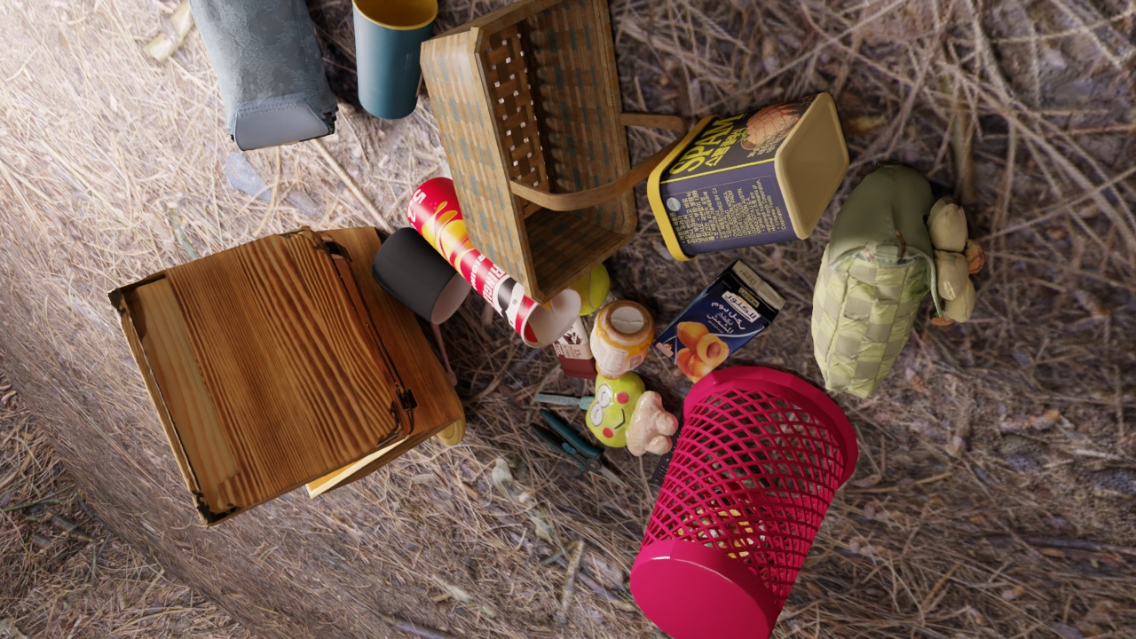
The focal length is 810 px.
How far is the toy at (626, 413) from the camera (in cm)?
91.5
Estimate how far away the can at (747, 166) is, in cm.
61.9
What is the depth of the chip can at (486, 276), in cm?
83.3
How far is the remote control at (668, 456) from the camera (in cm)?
95.3
